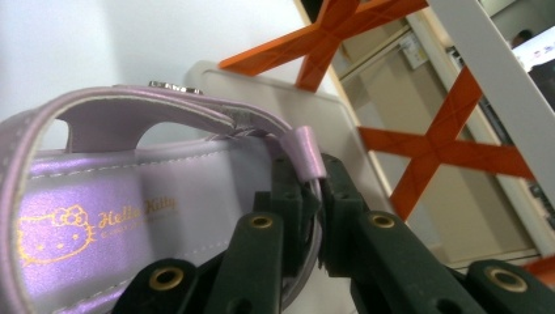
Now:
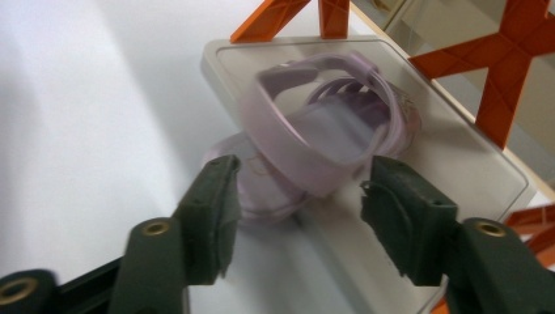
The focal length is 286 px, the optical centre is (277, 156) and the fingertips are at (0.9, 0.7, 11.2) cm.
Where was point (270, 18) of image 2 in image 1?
[259, 60]
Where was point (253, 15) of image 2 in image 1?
[247, 52]
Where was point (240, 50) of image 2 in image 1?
[224, 77]
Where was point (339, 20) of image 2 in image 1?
[315, 78]
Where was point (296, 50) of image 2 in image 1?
[271, 91]
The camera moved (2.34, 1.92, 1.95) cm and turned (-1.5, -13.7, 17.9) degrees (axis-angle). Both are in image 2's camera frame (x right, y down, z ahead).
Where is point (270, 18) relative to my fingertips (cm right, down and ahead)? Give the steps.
Same point in image 1: (259, 60)
Lens distortion: small
Without the rotation = (259, 60) rotated by (1.5, 13.7, -17.9) degrees = (297, 51)
Disparity in y = 51 − 18 = 33 px
Pixels from centre = 51 − 156 = -105 px
Depth = (focal length × move down − pixels from centre × move ahead) / disparity = (286 × 1.92 − (-105) × 1.95) / 33 = (549.12 − (-204.75)) / 33 = 753.87 / 33 = 22.8 cm
Right of the camera = (x − centre x) × depth / focal length = (270 − 277) × 22.8 / 286 = -0.6 cm
Down from the camera = (y − centre y) × depth / focal length = (18 − 156) × 22.8 / 286 = -11.0 cm
Offset = (right, down, depth) − fingertips = (-0.6, -11.0, 22.8) − (0.9, 0.7, 11.2) = (-1.5, -11.7, 11.6) cm
Would closing now pinch that exact spot? no
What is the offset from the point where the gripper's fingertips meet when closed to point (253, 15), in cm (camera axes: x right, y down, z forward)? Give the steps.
Same point in image 1: (247, 52)
Lens distortion: small
Without the rotation = (247, 52) rotated by (1.5, 13.7, -17.9) degrees = (283, 48)
Disparity in y = 48 − 15 = 33 px
Pixels from centre = 48 − 156 = -108 px
Depth = (focal length × move down − pixels from centre × move ahead) / disparity = (286 × 1.92 − (-108) × 1.95) / 33 = (549.12 − (-210.6)) / 33 = 759.72 / 33 = 23.0 cm
Right of the camera ≈ -1.9 cm
Down from the camera ≈ -11.5 cm
Offset = (right, down, depth) − fingertips = (-1.9, -11.5, 23.0) − (0.9, 0.7, 11.2) = (-2.8, -12.2, 11.8) cm
Would closing now pinch that exact spot? no
